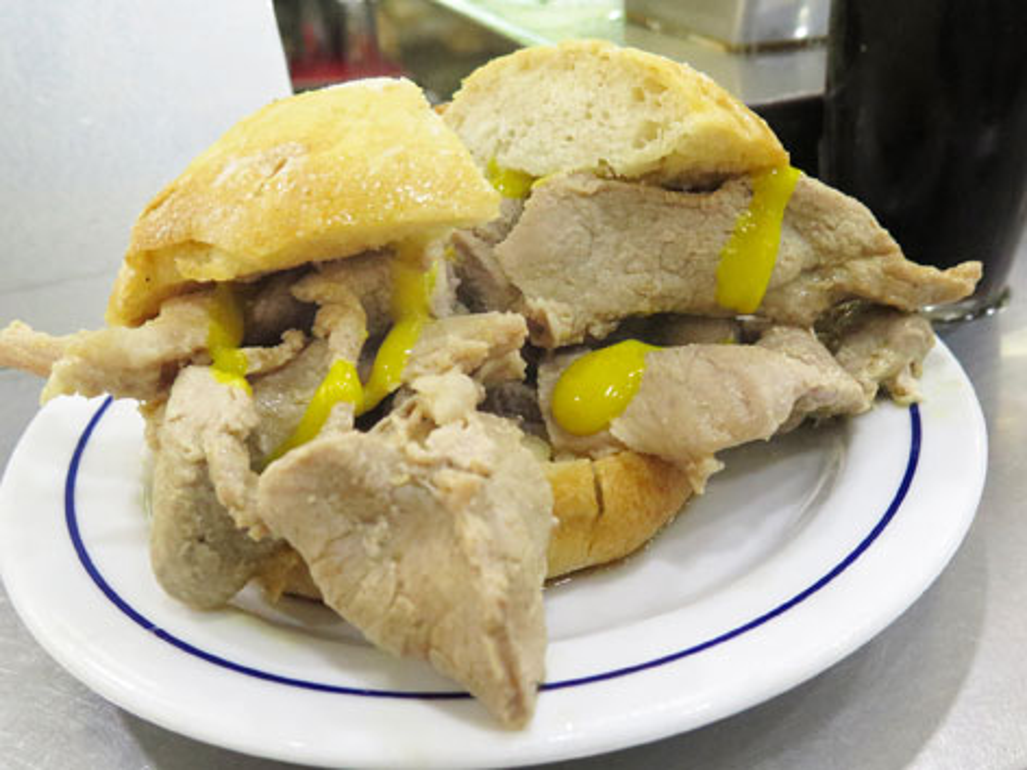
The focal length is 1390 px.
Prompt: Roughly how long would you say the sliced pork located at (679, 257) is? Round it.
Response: My estimate is 11 centimetres.

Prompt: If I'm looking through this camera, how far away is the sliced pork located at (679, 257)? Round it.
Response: That's 28 centimetres.

